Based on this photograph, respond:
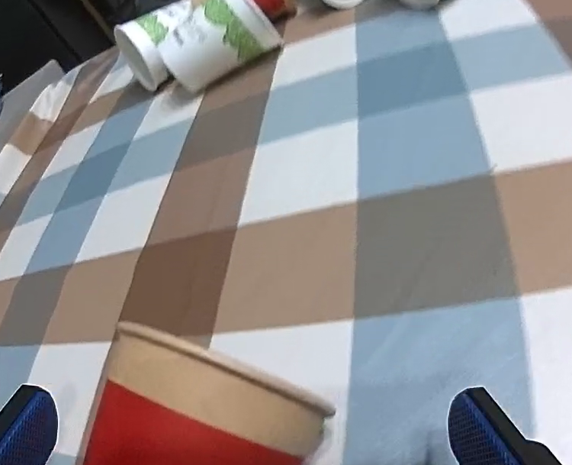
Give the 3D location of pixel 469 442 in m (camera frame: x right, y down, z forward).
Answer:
(0.044, 0.049, 0.098)

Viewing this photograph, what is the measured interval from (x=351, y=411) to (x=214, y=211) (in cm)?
14.2

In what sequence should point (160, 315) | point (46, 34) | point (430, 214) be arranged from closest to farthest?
point (430, 214) → point (160, 315) → point (46, 34)

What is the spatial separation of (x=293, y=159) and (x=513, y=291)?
142 mm

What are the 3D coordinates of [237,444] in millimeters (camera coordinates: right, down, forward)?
(-12, 54, 112)

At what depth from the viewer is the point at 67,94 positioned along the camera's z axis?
54.4 cm

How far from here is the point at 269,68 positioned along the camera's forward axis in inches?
13.53

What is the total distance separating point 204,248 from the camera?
0.241m

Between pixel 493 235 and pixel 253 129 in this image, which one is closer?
pixel 493 235

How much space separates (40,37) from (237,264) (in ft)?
6.712

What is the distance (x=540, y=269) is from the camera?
6.11 inches

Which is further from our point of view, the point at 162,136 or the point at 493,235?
the point at 162,136

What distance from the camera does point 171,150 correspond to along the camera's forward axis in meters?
0.326

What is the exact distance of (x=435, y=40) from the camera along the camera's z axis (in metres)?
0.277

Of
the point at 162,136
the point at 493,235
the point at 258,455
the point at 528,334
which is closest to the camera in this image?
the point at 258,455

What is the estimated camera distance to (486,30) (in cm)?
26.4

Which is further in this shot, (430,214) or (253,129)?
(253,129)

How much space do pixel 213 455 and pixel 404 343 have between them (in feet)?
0.270

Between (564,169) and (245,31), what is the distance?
0.241 metres

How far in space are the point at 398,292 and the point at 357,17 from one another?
255 millimetres

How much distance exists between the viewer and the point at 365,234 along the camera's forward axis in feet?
0.663

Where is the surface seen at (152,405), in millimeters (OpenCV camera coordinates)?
(-34, 44, 111)

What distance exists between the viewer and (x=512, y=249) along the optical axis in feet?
0.544
